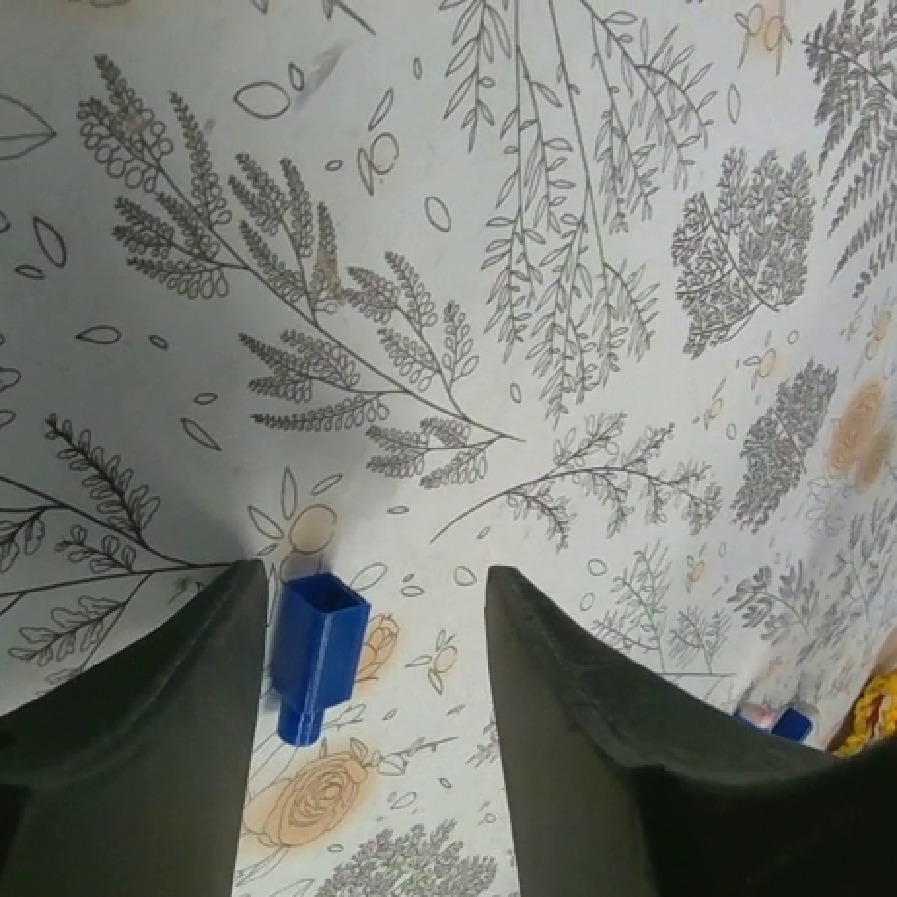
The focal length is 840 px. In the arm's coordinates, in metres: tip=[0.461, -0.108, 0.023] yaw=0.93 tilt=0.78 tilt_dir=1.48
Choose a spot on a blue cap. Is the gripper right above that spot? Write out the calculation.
Blue cap: at (322, 608)
Going straight down, the gripper lands at: (324, 541)
Gap right in the picture ≈ -0.008 m
Gap up in the picture ≈ -0.006 m
Picture right, in the arm's axes = (cos(yaw), sin(yaw)) = (cos(0.93), sin(0.93)) = (0.598, 0.802)
Picture up, in the arm's axes = (-sin(yaw), cos(yaw)) = (-0.802, 0.598)
Move = gap right · picture right + gap up · picture up = -0.008 · (0.598, 0.802) + (-0.006) · (-0.802, 0.598) = (0.000, -0.010) m
Target = tip + move = (0.461, -0.108) + (0.000, -0.010) = (0.461, -0.118) m
Length of the move = √(0.000² + (-0.010)²) = 0.010 m
Lined up (within 0.02 m)? 0.010 < 0.02, so yes
